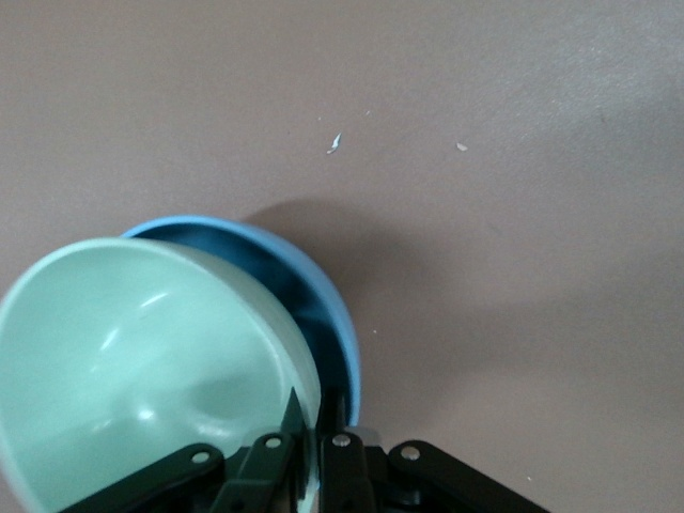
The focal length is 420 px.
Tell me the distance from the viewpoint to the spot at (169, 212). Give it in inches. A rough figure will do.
8 in, roughly.

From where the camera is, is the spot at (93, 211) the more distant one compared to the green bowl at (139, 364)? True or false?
true

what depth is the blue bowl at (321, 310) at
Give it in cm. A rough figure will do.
That's 19 cm.

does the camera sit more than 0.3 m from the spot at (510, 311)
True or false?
false

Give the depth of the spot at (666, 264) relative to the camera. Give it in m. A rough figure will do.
The camera is 0.17 m from the spot at (666, 264).

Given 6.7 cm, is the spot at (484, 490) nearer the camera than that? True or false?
false

